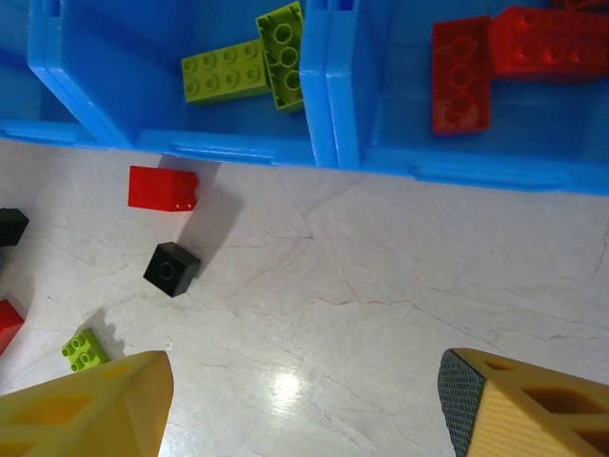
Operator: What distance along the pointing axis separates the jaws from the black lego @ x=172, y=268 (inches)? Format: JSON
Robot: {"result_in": 7.0}
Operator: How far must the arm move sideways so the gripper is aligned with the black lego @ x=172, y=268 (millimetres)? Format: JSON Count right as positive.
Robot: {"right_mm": -101}
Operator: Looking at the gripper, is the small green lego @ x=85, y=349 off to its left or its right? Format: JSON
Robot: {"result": "left"}
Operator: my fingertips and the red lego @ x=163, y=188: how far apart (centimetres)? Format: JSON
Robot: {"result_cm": 22.0}
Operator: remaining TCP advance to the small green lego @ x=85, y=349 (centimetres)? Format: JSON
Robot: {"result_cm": 18.5}
